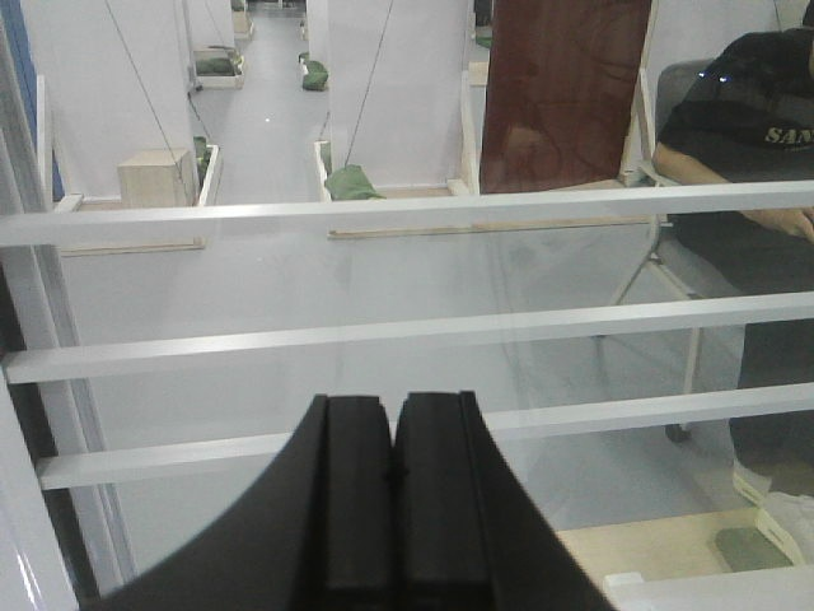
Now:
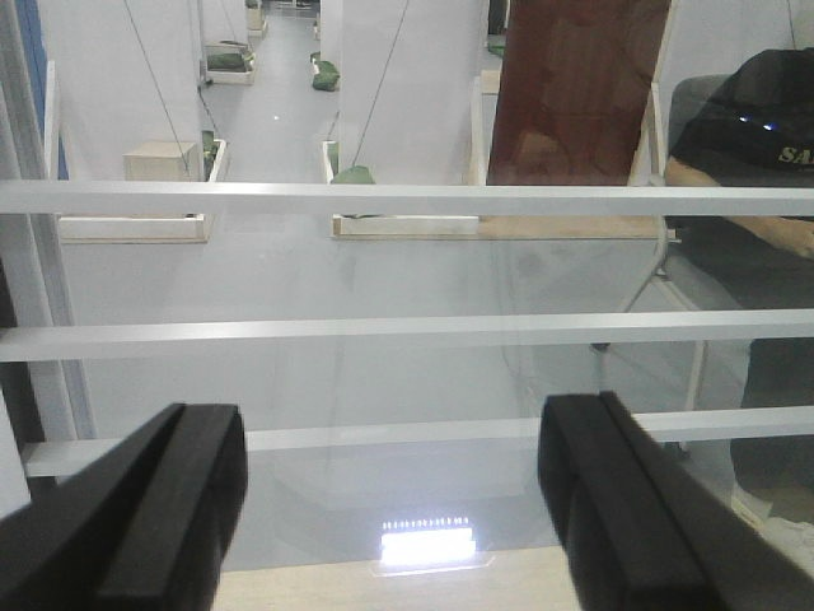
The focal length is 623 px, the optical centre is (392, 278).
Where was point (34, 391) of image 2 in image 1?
[45, 410]
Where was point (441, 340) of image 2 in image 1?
[439, 337]
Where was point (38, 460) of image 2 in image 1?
[52, 473]
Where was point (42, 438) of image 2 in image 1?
[55, 453]
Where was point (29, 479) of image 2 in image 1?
[45, 492]
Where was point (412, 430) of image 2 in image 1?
hidden
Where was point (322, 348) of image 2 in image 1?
[323, 352]
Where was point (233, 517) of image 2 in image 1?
on the gripper
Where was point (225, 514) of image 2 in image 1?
on the gripper
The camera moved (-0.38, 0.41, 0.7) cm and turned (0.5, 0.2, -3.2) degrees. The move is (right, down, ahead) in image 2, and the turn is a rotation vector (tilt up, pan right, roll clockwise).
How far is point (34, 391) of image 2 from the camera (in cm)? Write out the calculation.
In image 1: (45, 410)
Lens distortion: small
Corrected for the turn = (45, 410) rotated by (-0.5, -0.2, 3.2) degrees = (35, 396)
Parallax in y = 396 - 391 = 5 px, too small to triangulate
Depth by eye ≈ 31.6 cm
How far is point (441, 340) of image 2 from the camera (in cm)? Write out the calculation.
In image 1: (439, 337)
Lens distortion: small
Corrected for the turn = (439, 337) rotated by (-0.5, -0.2, 3.2) degrees = (433, 345)
Parallax in x = 433 - 441 = -8 px, too small to triangulate
Depth by eye ≈ 35.5 cm
